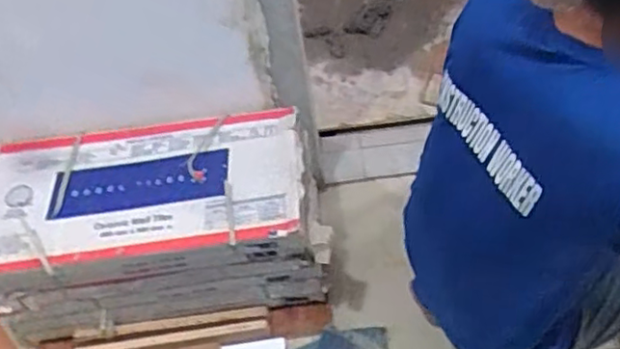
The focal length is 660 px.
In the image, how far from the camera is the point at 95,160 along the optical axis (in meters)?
1.338

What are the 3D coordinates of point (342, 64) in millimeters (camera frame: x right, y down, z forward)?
(89, -298, 1766)

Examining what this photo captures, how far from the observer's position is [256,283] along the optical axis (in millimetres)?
1307

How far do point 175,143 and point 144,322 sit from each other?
0.365m

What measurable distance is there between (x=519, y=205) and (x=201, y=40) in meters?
0.750

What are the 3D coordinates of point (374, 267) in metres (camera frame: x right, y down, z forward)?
(0.150, 0.213, 1.521)

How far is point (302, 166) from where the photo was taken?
124.9cm

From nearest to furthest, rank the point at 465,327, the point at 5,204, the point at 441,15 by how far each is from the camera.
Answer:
the point at 465,327 → the point at 5,204 → the point at 441,15

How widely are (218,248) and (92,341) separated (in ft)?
1.245

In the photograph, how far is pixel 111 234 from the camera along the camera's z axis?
48.22 inches

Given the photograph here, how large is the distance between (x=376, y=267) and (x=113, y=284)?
571 mm

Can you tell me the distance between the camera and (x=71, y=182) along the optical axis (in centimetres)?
131.4

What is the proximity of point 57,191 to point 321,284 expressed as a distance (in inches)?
21.23

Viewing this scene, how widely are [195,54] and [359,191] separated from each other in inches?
20.57

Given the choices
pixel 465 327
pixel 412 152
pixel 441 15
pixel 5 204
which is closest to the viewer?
pixel 465 327

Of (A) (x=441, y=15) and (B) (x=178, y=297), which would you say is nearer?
(B) (x=178, y=297)

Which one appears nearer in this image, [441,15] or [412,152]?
[412,152]

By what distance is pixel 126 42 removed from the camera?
52.80 inches

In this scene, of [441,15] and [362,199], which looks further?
[441,15]

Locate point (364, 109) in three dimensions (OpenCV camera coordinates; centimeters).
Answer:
(14.2, -16.7, 167.9)

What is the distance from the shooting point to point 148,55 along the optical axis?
4.434ft

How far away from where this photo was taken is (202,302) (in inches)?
52.93

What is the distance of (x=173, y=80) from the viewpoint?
54.15 inches
